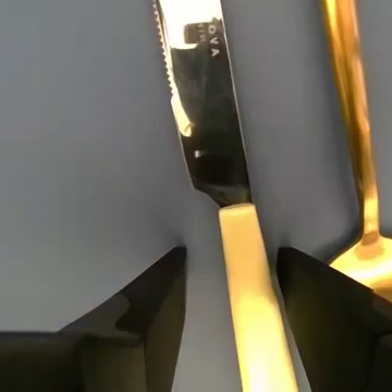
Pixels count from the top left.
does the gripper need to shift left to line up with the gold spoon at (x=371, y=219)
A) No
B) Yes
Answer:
A
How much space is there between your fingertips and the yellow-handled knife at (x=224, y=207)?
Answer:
1.7 cm
